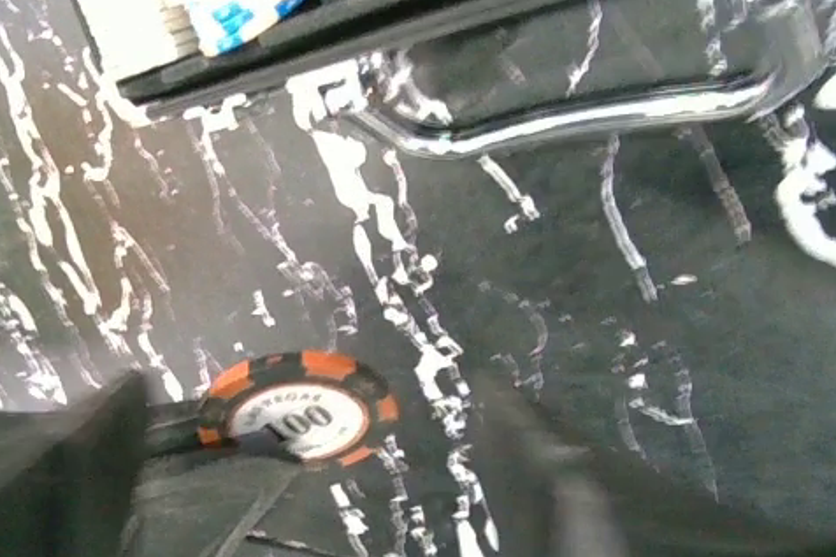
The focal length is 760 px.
The left/right displacement of the poker chip located at <302, 403> relative to the tool tip is 0.001 meters to the left.
